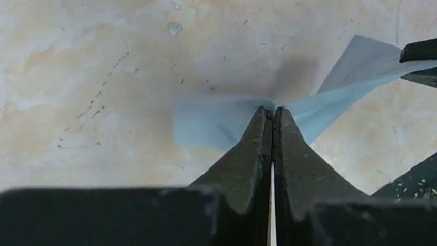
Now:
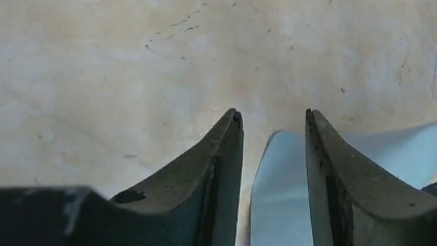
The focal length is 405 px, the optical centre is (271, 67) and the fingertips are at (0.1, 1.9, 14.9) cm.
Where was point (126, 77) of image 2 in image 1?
[48, 180]
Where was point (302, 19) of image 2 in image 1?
[216, 53]
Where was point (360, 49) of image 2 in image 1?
[293, 57]
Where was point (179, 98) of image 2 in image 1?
[105, 181]
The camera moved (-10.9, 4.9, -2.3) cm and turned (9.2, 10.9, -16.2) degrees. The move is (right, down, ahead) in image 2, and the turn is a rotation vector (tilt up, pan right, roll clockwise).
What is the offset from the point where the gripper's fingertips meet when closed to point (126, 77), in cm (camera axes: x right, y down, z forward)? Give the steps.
In image 1: (48, 180)
Lens distortion: small
With the camera's turn undone = (48, 180) rotated by (-9.2, -10.9, 16.2) degrees = (-120, 182)
Shift in x = -120 - 126 = -246 px
Pixels from centre = -120 - 271 = -391 px
Depth = (focal length · move right - pixels from centre · move ahead) / shift = (405 · (-10.9) - (-391) · (-2.3)) / (-246) = (-4414.5 - 899.3) / (-246) = -5313.8 / (-246) = 21.6 cm
Right of the camera = (x - centre x) · depth / focal length = (126 - 271) · 21.6 / 405 = -7.7 cm
Down from the camera = (y - centre y) · depth / focal length = (77 - 67) · 21.6 / 405 = 0.5 cm
From the fingertips = (right, down, depth) - fingertips = (-7.7, 0.5, 21.6) - (0.1, 1.9, 14.9) = (-7.8, -1.4, 6.7) cm
Between the fingers? no
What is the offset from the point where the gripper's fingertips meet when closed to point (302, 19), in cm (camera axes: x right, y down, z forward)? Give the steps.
In image 1: (216, 53)
Lens distortion: small
With the camera's turn undone = (216, 53) rotated by (-9.2, -10.9, 16.2) degrees = (132, 92)
Shift in x = 132 - 302 = -170 px
Pixels from centre = 132 - 271 = -139 px
Depth = (focal length · move right - pixels from centre · move ahead) / shift = (405 · (-10.9) - (-139) · (-2.3)) / (-170) = (-4414.5 - 319.7) / (-170) = -4734.2 / (-170) = 27.8 cm
Right of the camera = (x - centre x) · depth / focal length = (302 - 271) · 27.8 / 405 = 2.1 cm
Down from the camera = (y - centre y) · depth / focal length = (19 - 67) · 27.8 / 405 = -3.3 cm
From the fingertips = (right, down, depth) - fingertips = (2.1, -3.3, 27.8) - (0.1, 1.9, 14.9) = (2.0, -5.2, 12.9) cm
Between the fingers? no
